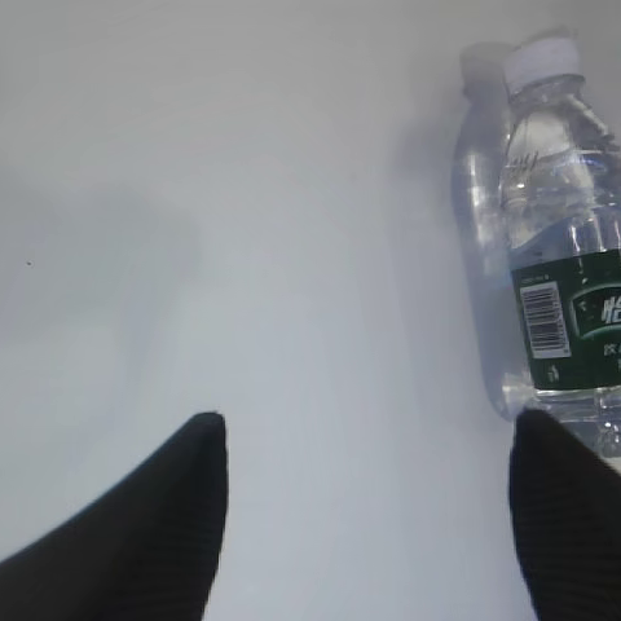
Determine the axial distance between the fingertips and the bottle at (581, 251). Report lengths in cm. Just the number. Answer: 14.7
My fingers vs the bottle at (581, 251): how far apart, left to right (cm)? Just the number. Positive means right. Answer: 8.8
